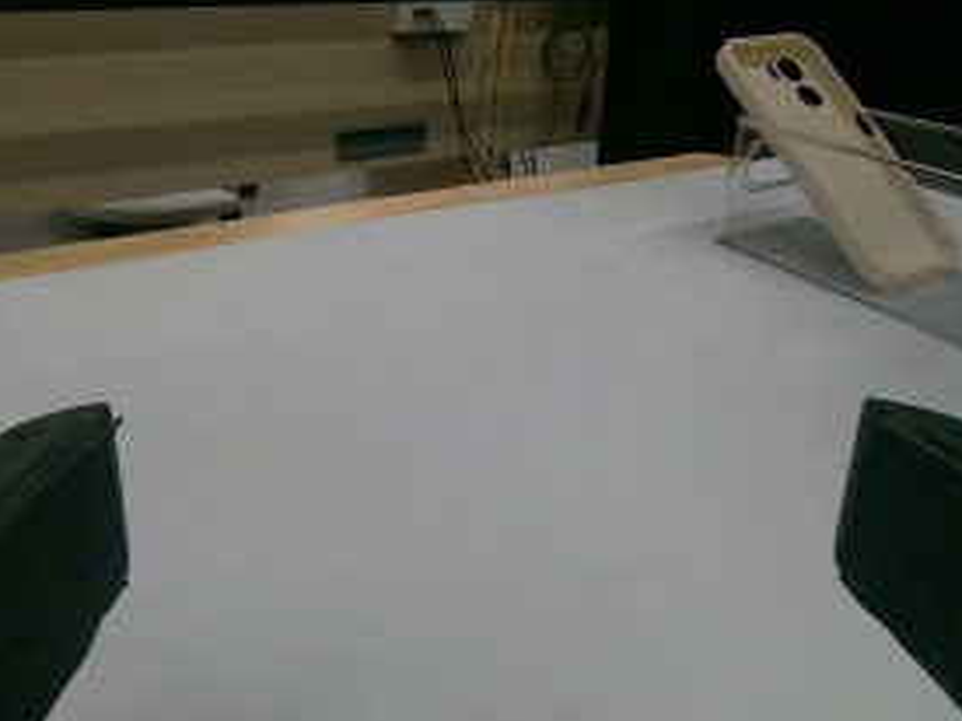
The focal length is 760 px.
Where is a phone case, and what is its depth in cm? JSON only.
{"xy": [890, 232], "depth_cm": 41.2}
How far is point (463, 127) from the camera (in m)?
1.667
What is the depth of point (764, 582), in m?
0.219
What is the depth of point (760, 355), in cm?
33.9
